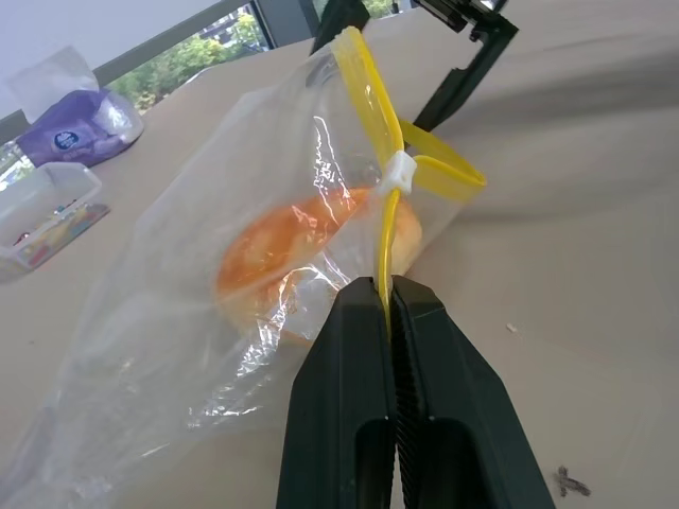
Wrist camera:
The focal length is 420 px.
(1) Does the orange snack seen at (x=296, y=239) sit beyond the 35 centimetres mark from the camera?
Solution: No.
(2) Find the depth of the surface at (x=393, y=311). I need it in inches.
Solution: Approximately 3.3 inches.
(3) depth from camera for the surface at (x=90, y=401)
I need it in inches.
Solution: Approximately 7.0 inches.
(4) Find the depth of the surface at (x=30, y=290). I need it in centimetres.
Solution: Approximately 29.8 centimetres.
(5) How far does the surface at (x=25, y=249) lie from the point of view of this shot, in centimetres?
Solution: Approximately 32.7 centimetres.
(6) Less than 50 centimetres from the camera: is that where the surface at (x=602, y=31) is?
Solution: Yes.
